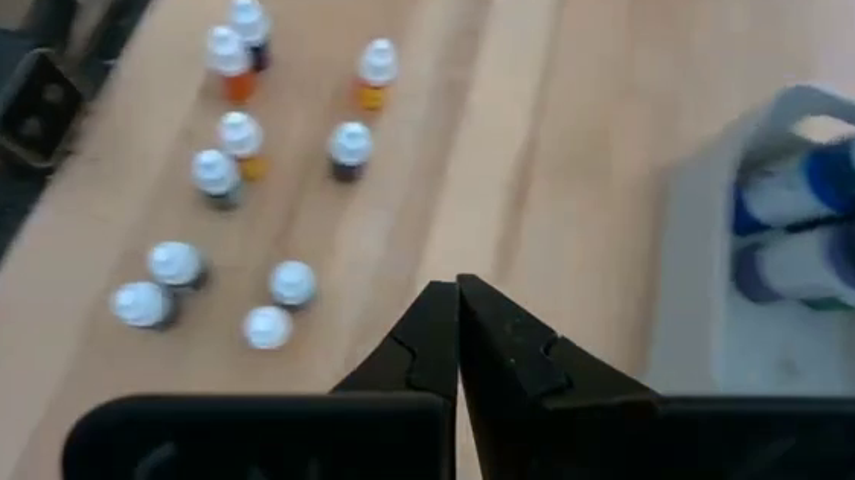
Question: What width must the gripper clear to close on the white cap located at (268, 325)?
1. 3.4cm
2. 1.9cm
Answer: 2

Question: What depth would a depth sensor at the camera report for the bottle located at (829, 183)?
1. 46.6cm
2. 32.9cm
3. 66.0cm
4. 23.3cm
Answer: 4

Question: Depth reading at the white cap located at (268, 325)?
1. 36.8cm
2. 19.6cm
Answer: 2

